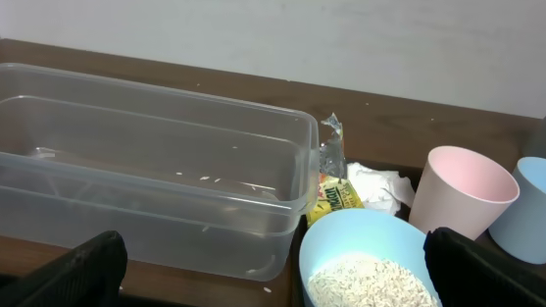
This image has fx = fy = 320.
the light-blue cup at x=541, y=226 distance from fingertips: 0.302 metres
